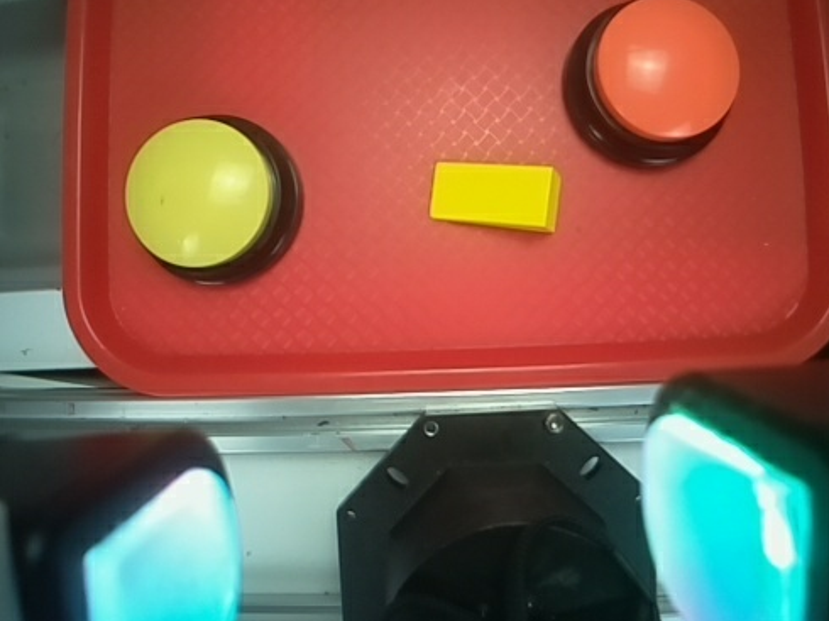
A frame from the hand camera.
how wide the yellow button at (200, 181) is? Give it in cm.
Roughly 7.0 cm.
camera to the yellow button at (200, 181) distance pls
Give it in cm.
Somewhere near 25.5 cm.
